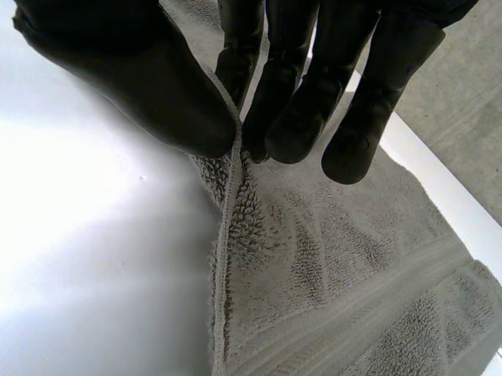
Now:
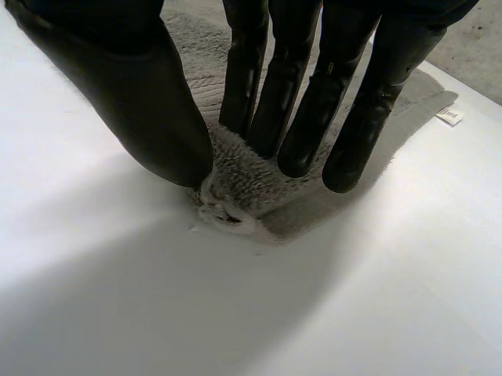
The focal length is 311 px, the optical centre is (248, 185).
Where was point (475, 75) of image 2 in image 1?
out of view
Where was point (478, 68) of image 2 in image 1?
out of view
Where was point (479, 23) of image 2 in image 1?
out of view
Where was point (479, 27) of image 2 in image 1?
out of view
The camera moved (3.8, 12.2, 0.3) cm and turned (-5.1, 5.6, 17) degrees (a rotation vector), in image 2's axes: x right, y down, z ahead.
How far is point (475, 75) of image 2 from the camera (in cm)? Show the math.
Same point in image 1: out of view, so can't triangulate
Depth by eye ≈ 52.4 cm
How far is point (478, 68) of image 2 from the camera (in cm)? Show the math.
Same point in image 1: out of view, so can't triangulate
Depth by eye ≈ 51.9 cm
